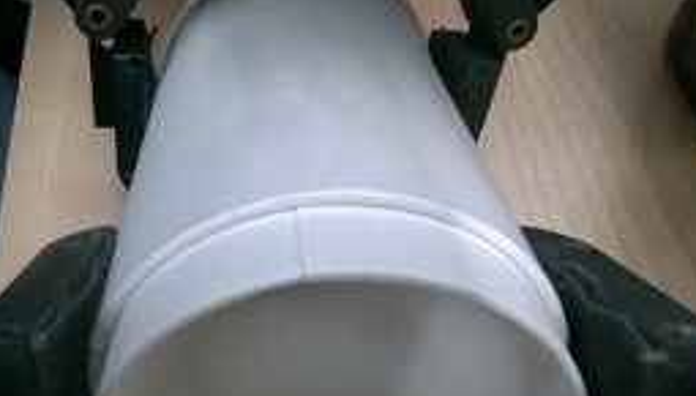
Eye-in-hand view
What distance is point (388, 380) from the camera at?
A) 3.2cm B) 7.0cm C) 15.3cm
B
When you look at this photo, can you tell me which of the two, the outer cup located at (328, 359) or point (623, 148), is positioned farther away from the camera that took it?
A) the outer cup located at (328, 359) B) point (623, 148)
B
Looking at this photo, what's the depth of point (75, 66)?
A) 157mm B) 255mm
B
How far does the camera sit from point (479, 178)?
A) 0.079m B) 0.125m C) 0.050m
A
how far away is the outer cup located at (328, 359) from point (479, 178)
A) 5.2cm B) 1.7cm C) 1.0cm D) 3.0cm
D
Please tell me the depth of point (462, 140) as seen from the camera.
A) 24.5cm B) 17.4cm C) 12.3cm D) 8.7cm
D
